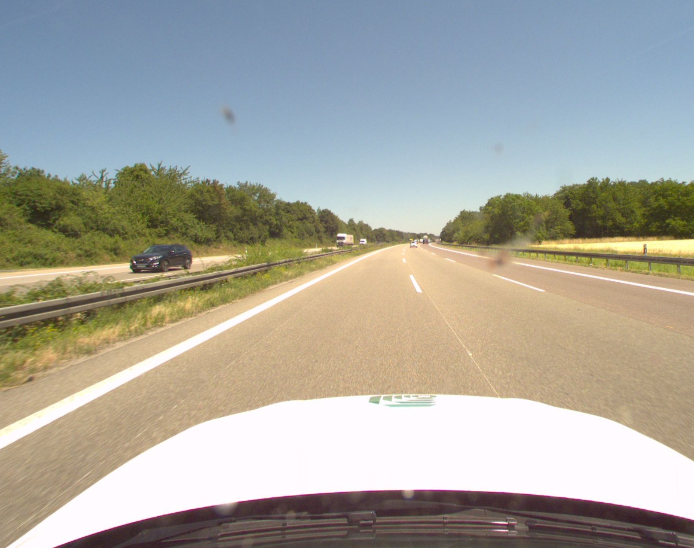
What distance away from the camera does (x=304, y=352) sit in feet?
20.3

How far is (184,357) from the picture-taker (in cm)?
611

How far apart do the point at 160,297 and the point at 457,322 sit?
718 centimetres

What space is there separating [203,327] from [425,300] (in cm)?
534

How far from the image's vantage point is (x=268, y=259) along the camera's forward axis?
1863 cm

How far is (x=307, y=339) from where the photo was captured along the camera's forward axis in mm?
6887

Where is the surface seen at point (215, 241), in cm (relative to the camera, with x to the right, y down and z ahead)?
(-2054, -542, 6945)

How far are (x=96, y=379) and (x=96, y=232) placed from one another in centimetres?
4503

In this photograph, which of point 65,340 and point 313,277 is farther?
point 313,277

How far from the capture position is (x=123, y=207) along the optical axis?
166ft

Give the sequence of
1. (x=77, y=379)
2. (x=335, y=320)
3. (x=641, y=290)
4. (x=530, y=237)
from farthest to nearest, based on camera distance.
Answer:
(x=530, y=237) → (x=641, y=290) → (x=335, y=320) → (x=77, y=379)

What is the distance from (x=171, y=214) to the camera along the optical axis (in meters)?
56.3

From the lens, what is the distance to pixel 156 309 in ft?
31.5

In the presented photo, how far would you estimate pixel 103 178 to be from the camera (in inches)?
1990

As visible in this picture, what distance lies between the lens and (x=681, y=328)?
665 centimetres

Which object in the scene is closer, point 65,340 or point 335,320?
point 65,340

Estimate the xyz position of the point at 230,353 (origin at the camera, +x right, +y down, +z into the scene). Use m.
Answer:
(-1.61, 1.08, 6.29)

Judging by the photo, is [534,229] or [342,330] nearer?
[342,330]

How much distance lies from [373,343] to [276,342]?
1.56 metres

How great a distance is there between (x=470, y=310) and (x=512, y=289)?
4.43 meters

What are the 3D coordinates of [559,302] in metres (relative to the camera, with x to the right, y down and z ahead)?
(5.28, 0.70, 9.85)

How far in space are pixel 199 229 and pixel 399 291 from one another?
55.3 metres

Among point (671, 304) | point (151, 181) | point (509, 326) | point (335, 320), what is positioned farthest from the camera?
point (151, 181)
